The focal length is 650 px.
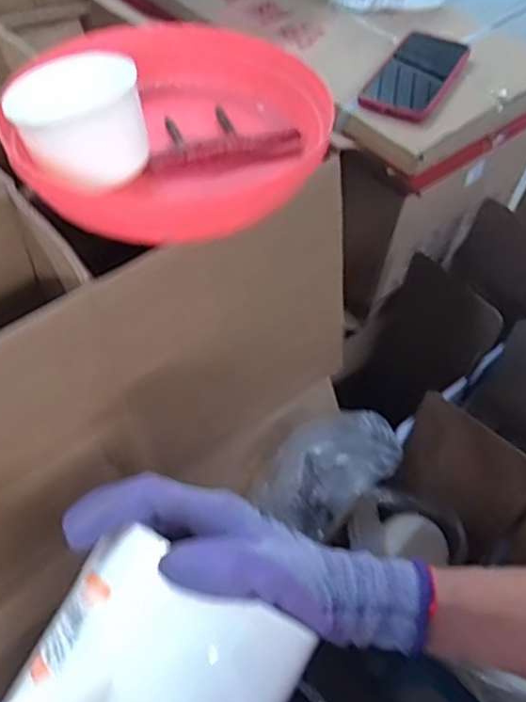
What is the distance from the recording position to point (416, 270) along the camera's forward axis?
0.788 metres

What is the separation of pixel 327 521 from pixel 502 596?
1.199 feet

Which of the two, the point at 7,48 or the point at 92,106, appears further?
the point at 7,48

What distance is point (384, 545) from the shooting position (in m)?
0.705

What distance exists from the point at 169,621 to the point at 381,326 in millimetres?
639

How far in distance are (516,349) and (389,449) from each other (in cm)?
21.5

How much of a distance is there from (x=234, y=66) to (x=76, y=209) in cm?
19.3

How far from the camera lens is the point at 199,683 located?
1.003 ft

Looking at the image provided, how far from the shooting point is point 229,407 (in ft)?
1.926

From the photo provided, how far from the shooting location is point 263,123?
1.672 feet

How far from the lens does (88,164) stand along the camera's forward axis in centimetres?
43.7

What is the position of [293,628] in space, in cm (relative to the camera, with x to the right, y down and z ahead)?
(1.5, 13.6, 32.3)

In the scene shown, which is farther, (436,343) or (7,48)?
(436,343)

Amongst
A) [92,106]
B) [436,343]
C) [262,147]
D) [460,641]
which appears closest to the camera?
[460,641]

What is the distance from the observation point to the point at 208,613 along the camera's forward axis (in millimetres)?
300

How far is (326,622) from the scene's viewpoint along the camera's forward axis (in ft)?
1.082

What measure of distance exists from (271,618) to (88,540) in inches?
3.94

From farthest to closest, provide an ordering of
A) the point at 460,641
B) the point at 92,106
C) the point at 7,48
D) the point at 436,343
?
the point at 436,343 > the point at 7,48 > the point at 92,106 > the point at 460,641

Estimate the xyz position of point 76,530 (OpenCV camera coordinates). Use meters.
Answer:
(-0.096, 0.092, 0.331)

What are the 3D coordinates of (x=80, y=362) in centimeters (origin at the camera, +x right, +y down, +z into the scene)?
(-11.8, 0.8, 41.6)

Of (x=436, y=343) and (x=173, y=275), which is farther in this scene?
(x=436, y=343)

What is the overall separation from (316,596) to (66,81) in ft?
1.151

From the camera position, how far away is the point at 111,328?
423 mm
